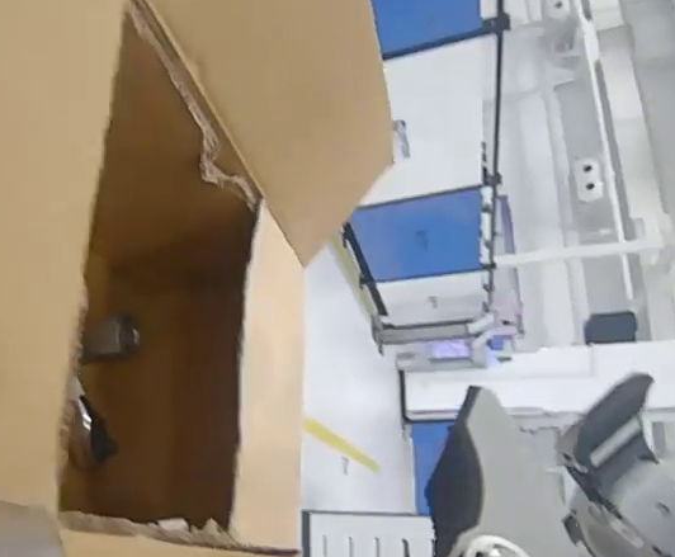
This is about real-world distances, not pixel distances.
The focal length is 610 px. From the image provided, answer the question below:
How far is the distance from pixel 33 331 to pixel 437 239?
480.8 cm

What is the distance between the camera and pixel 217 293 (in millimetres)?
496

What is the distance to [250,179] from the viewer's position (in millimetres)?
407

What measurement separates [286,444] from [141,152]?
0.742 ft

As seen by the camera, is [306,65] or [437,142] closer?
[306,65]

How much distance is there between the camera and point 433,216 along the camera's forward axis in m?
4.60

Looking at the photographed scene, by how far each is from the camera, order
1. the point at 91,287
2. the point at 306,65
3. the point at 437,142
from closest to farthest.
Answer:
the point at 306,65, the point at 91,287, the point at 437,142

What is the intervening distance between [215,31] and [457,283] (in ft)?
17.65

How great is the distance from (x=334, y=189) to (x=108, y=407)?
24.4 cm

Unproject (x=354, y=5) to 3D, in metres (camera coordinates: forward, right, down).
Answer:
(0.390, 0.008, -0.159)

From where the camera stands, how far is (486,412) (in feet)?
0.40

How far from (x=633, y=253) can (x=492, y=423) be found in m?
7.46

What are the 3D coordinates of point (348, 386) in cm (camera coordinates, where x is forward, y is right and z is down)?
(481.2, 9.3, 82.9)

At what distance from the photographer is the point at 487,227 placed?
15.607 ft

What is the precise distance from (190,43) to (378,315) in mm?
5929

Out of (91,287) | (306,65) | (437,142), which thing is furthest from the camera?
(437,142)

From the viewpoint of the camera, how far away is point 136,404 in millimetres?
457

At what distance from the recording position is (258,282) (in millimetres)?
416

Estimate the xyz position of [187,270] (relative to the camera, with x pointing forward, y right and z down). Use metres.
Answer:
(0.502, -0.122, -0.008)

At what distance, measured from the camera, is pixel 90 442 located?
40.3 centimetres

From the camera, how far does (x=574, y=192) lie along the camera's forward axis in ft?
22.28
